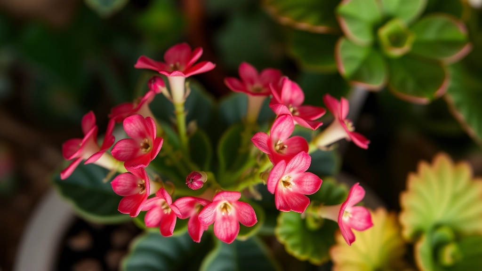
1. 0.4 m — is the green leaf at (x=165, y=253) closer than that to the camera? True or false?
True
2. Depth of the flower cluster from the viewer?
0.118 m
3. Depth-wise, the tubular flower at (x=88, y=147) or point (x=312, y=41): which comes first?
The tubular flower at (x=88, y=147)
4. How far is it from the flower cluster at (x=213, y=195) over to the tubular flower at (x=88, y=147)?
0.031 m
5. Now find how far the green leaf at (x=165, y=253) is from the pink flower at (x=177, y=62).
0.055 m
6. how far away is point (x=365, y=8) from point (x=323, y=49)
0.023 m
7. Camera-to-pink flower at (x=177, y=62) range?
0.125 m
